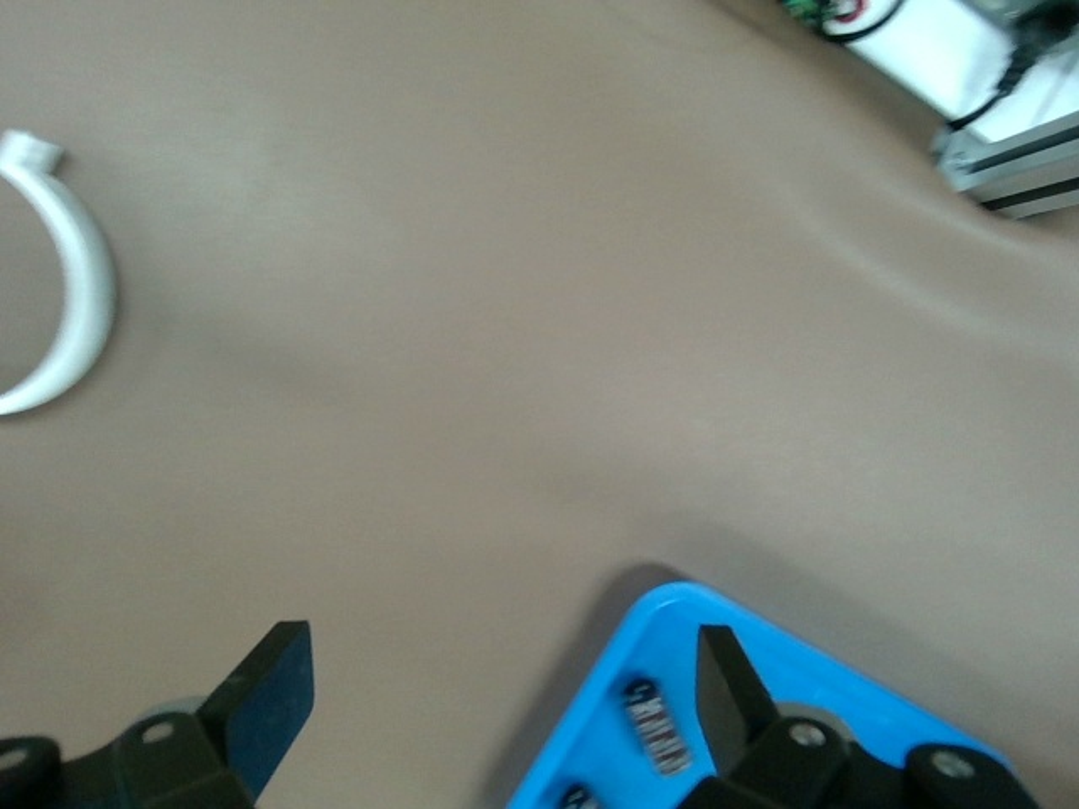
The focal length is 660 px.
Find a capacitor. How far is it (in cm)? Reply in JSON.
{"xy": [649, 730], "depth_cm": 44.3}
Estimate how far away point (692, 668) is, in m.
0.465
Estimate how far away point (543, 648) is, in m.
0.458
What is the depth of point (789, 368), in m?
0.456
